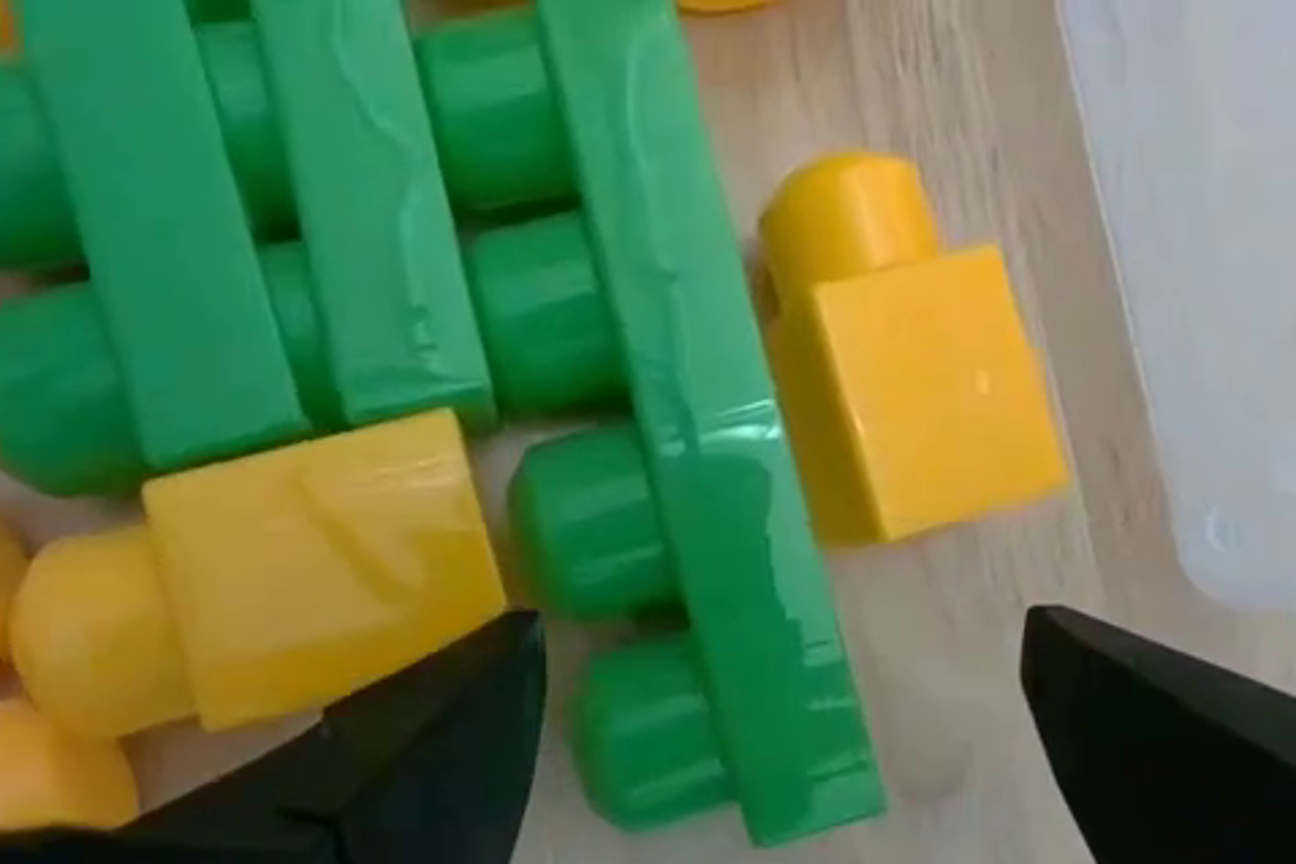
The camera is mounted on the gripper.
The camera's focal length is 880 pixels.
**Depth reading at the long green block at x=699, y=517?**
It's roughly 5 in from the lens.

**Could a parallel gripper set to 3 in close around the yellow block at x=319, y=558?**
Yes

**Now find how far the yellow block at x=319, y=558 is from the long green block at x=699, y=517.**
roughly 2 in

**What depth would a depth sensor at the camera report for the yellow-orange block at x=916, y=381?**
The yellow-orange block at x=916, y=381 sits about 5 in away.

